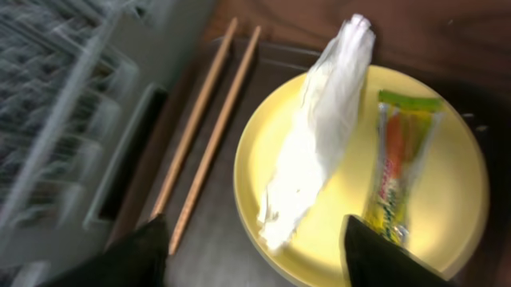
Operator: If the robot turned its wrist camera as little as possible so that the pale-yellow plate at (447, 198) ended up dead centre, would it turn left or right?
Robot: right
Operator: If the robot kept only the left half of the image, would the yellow-green-orange wrapper at (400, 175) still be visible?
Robot: no
Operator: Would the yellow-green-orange wrapper at (400, 175) survive a crop that discards the left half of the image?
Robot: yes
